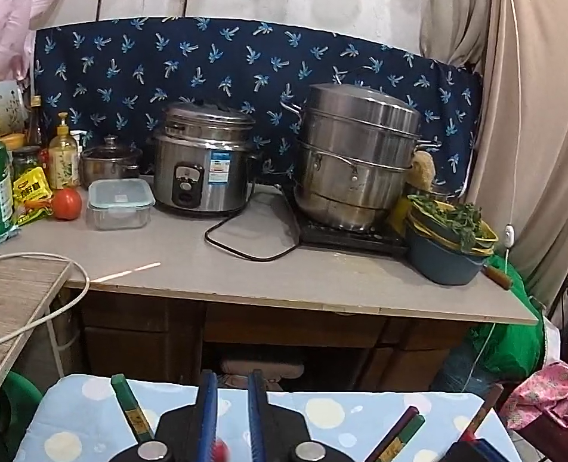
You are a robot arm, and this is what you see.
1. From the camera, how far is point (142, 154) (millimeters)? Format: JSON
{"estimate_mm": 1065}
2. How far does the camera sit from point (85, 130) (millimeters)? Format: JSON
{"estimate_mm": 1053}
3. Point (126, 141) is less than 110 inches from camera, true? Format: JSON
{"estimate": true}
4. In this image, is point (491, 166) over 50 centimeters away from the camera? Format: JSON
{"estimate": true}
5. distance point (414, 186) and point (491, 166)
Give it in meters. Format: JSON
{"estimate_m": 0.358}
